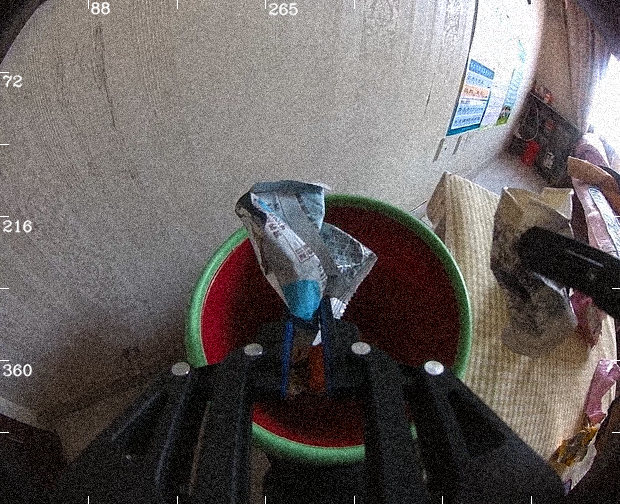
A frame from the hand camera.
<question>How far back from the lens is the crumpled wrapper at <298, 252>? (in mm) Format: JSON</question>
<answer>{"answer_mm": 99}</answer>
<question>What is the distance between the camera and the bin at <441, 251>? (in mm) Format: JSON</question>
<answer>{"answer_mm": 203}</answer>
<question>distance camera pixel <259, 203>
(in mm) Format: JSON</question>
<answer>{"answer_mm": 112}</answer>
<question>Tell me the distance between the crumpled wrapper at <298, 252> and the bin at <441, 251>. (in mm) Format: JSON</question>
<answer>{"answer_mm": 168}</answer>
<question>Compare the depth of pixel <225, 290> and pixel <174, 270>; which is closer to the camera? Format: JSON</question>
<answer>{"answer": "pixel <225, 290>"}</answer>
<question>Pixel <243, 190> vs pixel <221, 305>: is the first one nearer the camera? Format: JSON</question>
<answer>{"answer": false}</answer>
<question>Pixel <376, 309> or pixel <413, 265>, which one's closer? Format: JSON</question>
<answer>{"answer": "pixel <413, 265>"}</answer>
